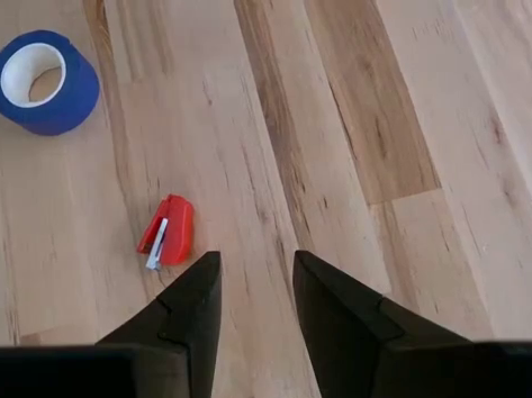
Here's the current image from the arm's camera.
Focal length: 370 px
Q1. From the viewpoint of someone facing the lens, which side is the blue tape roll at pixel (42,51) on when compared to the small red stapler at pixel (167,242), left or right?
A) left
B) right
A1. B

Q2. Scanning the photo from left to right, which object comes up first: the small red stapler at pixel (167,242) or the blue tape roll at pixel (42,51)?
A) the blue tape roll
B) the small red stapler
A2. A

